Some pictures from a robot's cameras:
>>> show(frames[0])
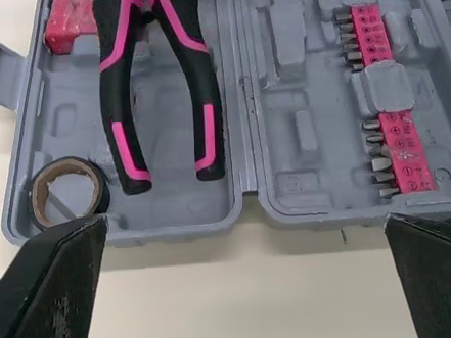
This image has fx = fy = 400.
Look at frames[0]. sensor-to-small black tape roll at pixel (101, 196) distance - 20.0 cm
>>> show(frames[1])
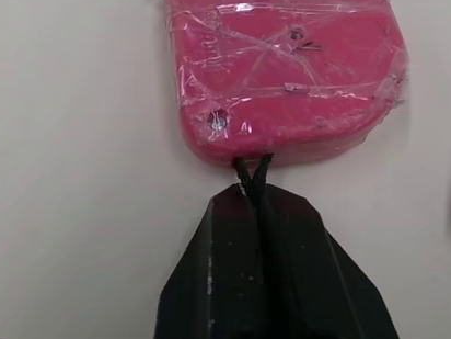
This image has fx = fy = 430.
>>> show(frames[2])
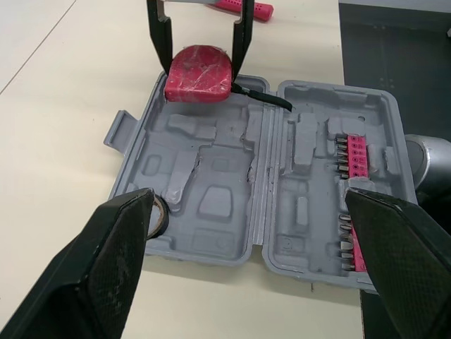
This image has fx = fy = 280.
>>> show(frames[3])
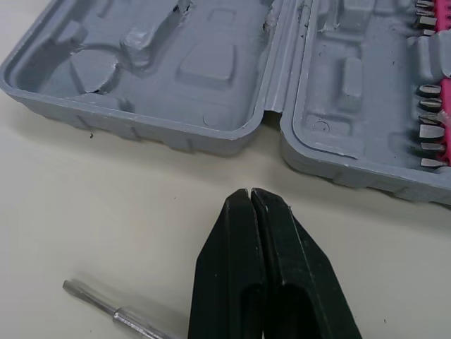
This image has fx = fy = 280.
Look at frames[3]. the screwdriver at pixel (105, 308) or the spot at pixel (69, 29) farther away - the spot at pixel (69, 29)
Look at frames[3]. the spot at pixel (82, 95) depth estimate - 13.8 cm
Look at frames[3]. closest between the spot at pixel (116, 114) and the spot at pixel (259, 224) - the spot at pixel (259, 224)
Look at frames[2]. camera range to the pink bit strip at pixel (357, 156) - 24.1 cm
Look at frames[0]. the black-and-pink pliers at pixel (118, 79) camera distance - 17.4 cm
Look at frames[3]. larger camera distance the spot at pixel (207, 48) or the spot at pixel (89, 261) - the spot at pixel (207, 48)
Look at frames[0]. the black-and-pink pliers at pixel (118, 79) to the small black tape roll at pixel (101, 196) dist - 6.1 cm
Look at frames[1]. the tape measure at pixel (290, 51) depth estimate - 10.0 cm
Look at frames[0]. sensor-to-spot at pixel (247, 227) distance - 20.4 cm
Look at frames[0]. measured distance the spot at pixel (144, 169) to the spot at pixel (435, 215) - 13.2 cm
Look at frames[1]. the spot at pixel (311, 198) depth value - 10.6 cm
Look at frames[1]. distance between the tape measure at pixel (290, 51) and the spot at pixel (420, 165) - 4.6 cm
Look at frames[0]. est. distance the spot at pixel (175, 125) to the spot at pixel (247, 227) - 7.0 cm
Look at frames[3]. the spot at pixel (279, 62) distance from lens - 13.1 cm
